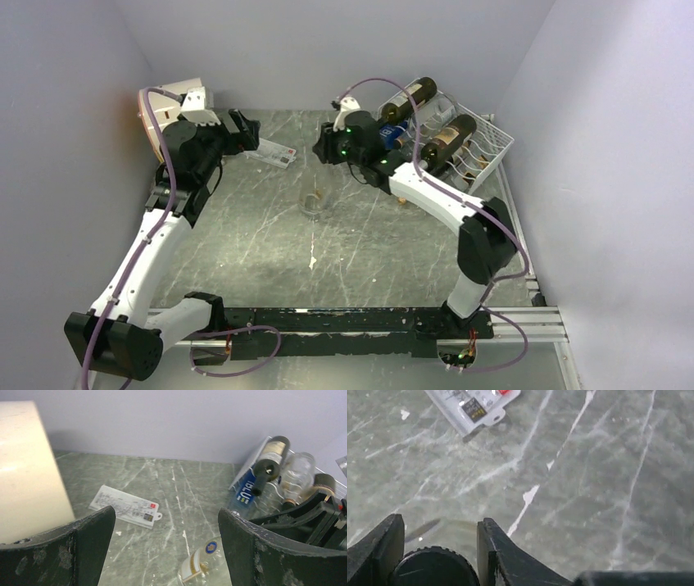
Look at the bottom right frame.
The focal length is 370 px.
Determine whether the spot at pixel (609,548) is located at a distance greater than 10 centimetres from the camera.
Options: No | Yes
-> Yes
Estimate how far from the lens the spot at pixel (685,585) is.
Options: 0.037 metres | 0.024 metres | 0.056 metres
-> 0.037 metres
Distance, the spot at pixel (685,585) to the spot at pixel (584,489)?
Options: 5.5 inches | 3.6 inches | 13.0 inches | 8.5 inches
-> 13.0 inches
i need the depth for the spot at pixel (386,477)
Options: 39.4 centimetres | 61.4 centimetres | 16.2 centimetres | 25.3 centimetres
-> 39.4 centimetres
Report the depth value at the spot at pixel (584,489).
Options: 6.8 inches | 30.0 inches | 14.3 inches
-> 14.3 inches
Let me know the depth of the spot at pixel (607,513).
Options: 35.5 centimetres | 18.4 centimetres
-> 35.5 centimetres
